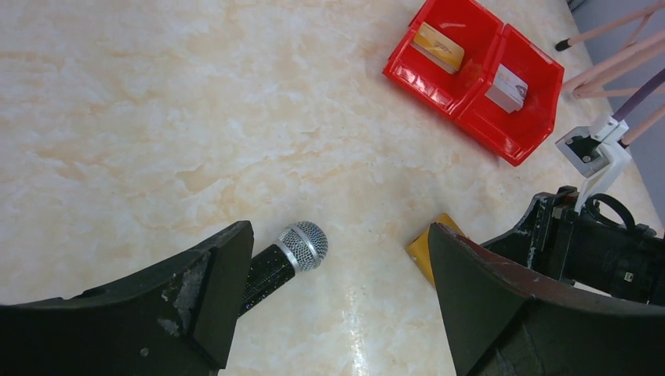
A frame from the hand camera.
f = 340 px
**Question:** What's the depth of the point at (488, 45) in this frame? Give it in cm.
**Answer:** ~49.3 cm.

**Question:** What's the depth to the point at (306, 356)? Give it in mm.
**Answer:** ~338 mm.

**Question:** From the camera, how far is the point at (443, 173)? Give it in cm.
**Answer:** ~47.5 cm.

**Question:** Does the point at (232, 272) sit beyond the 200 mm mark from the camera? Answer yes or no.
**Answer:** No.

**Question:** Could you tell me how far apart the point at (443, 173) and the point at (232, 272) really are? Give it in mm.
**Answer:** ~403 mm.

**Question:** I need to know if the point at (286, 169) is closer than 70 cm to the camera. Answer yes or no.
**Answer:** Yes.

